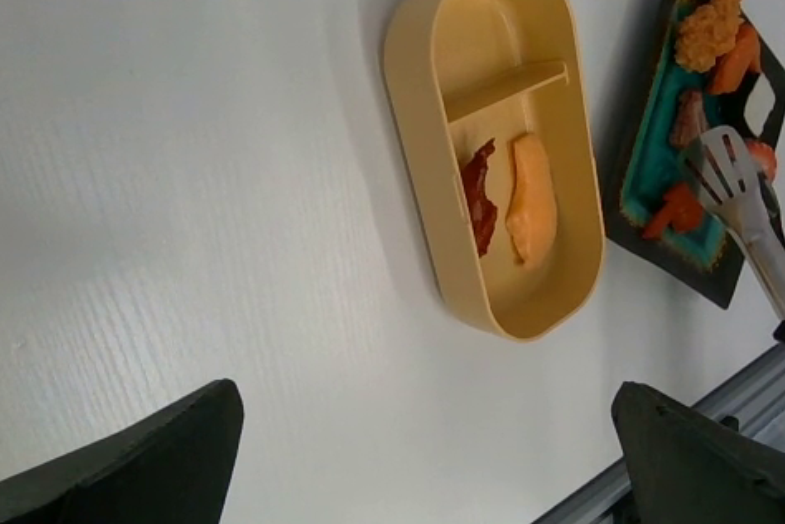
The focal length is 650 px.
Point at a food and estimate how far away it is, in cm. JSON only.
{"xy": [530, 223], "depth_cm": 38.2}
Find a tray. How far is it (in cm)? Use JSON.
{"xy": [482, 65], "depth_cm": 34.8}
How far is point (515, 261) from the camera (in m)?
0.393
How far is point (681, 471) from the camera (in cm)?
11.1
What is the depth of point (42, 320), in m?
0.237
